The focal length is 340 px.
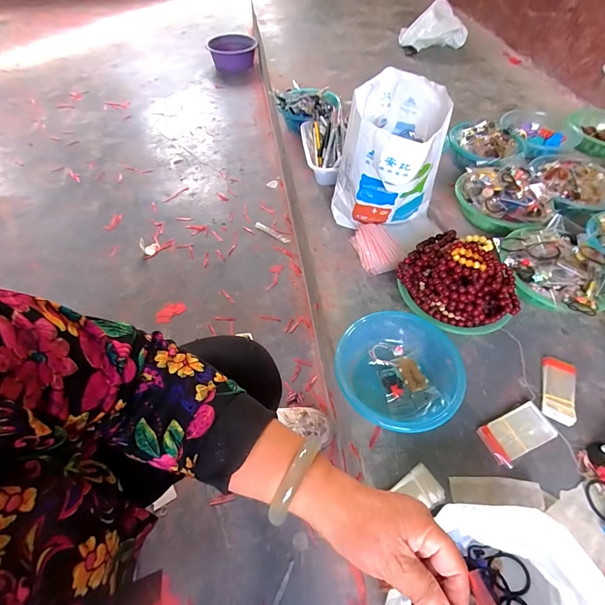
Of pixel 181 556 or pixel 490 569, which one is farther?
pixel 181 556

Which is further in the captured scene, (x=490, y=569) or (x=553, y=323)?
(x=553, y=323)

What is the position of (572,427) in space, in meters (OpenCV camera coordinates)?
(0.488, 0.225, 0.629)

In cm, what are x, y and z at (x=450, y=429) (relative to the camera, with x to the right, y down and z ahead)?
(27.3, 23.4, 63.9)

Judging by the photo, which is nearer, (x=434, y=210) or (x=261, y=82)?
(x=434, y=210)

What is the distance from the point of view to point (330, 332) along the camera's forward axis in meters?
0.77

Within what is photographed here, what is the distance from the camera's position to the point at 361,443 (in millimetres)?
619

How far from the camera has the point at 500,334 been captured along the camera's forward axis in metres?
0.74

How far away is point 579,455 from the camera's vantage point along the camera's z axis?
602 millimetres

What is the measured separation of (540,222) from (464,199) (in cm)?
18.4

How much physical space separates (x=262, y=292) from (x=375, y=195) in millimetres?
444

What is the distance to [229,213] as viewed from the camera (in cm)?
124.4

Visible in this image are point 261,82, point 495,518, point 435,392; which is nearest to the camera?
point 495,518

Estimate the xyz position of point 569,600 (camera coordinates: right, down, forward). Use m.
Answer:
(0.319, 0.355, 0.420)

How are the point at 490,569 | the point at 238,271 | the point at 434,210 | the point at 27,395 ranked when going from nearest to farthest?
the point at 27,395, the point at 490,569, the point at 434,210, the point at 238,271

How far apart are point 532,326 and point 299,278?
0.62 metres

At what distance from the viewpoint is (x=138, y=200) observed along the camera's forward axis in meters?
1.31

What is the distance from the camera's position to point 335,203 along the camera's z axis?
91.3 cm

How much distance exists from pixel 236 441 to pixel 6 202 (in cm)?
152.2

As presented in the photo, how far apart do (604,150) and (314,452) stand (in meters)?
1.40

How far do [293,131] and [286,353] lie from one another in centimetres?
78.4

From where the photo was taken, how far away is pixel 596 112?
117.6cm

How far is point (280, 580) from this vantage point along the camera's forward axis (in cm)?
65.6
